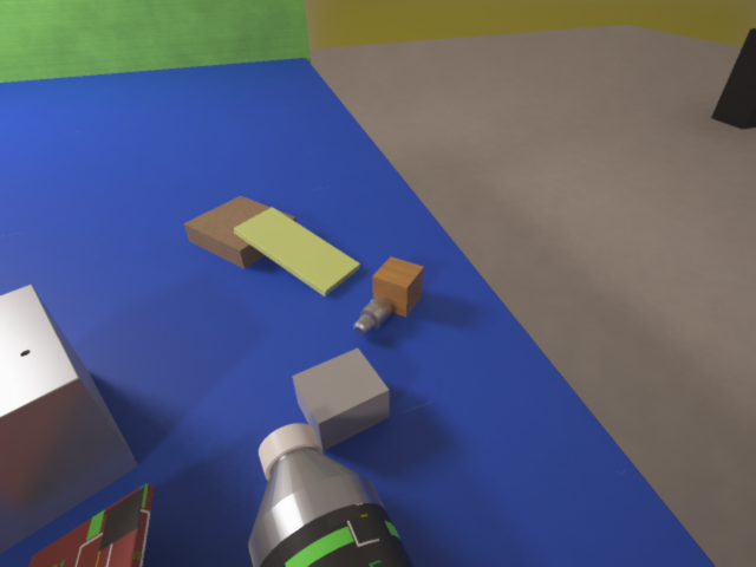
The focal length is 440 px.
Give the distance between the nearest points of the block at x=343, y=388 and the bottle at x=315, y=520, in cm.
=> 0.7 cm
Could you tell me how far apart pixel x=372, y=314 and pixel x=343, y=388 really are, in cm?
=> 7.9 cm
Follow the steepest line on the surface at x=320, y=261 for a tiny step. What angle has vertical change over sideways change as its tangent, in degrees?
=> 13 deg
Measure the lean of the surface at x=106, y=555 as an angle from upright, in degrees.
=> 59 deg
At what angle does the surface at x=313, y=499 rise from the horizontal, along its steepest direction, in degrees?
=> 1 deg
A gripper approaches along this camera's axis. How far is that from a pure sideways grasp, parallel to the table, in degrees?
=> 38 deg
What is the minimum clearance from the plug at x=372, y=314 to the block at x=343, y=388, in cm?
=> 3.1 cm
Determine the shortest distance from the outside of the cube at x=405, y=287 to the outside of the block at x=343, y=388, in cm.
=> 6.8 cm
